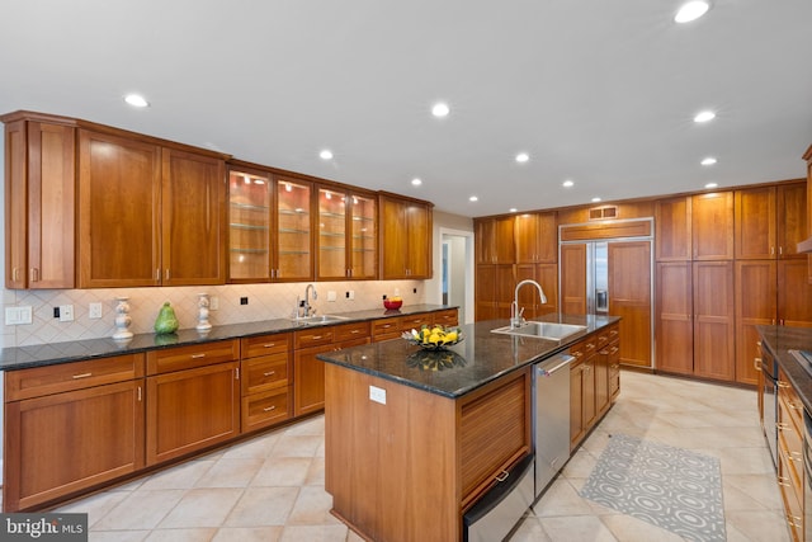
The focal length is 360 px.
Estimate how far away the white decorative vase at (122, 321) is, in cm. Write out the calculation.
Edge pixels: (118, 298), (123, 340)
True span ≈ 32.1 cm
Span in pixels = sqrt((123 - 118)^2 + (340 - 298)^2) = 42 px
Depth = focal length * true span / span in pixels = 360 * 32.1 / 42 = 275.1 cm
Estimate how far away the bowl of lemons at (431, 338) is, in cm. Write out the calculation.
Edge pixels: (402, 337), (462, 337)
True span ≈ 37.1 cm
Span in pixels = 462 - 402 = 60 px
Depth = focal length * true span / span in pixels = 360 * 37.1 / 60 = 222.6 cm
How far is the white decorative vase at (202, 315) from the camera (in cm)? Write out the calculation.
Edge pixels: (204, 292), (203, 332)
True span ≈ 34.2 cm
Span in pixels = sqrt((204 - 203)^2 + (332 - 292)^2) = 40 px
Depth = focal length * true span / span in pixels = 360 * 34.2 / 40 = 307.8 cm
